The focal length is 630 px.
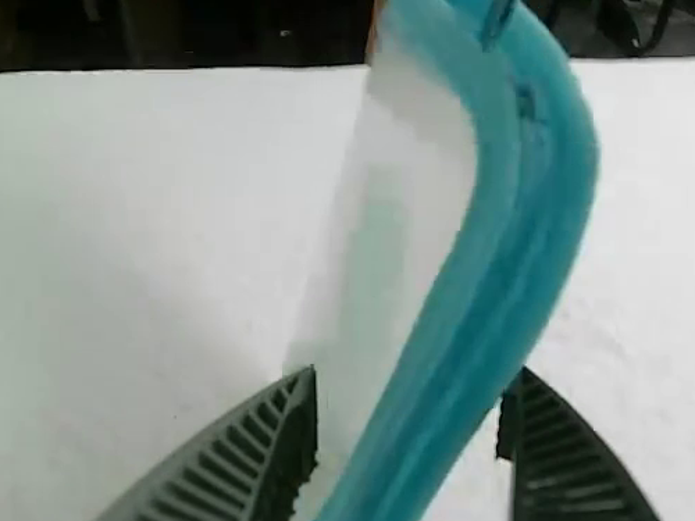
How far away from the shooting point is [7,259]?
33.3cm

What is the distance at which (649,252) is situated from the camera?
365mm

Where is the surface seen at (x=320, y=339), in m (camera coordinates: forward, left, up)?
(0.315, 0.014, -0.040)

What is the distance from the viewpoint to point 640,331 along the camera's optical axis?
0.332 metres

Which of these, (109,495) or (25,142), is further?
(25,142)

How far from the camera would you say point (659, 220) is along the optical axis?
0.382 metres

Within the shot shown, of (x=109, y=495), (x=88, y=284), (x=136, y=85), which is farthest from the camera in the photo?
(x=136, y=85)

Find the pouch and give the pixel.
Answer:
(516, 239)

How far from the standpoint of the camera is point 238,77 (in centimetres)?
44.1

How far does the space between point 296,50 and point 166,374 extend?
3.855ft

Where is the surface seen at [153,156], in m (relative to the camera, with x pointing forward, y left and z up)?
(0.389, 0.120, 0.065)

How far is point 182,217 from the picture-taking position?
0.360 metres

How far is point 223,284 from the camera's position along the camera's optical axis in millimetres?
332

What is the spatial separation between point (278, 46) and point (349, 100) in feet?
3.309

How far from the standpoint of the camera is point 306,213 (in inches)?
14.39

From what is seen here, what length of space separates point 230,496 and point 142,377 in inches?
8.60

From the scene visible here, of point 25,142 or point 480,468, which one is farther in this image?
point 25,142

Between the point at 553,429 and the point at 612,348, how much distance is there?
9.49 inches
